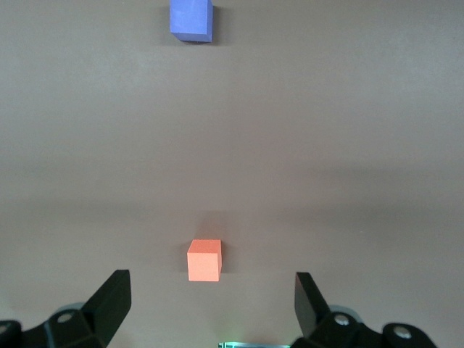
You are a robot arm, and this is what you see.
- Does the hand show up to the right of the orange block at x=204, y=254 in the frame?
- Yes.
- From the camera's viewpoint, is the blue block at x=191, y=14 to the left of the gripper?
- Yes.
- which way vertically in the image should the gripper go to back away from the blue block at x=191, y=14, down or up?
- Down.
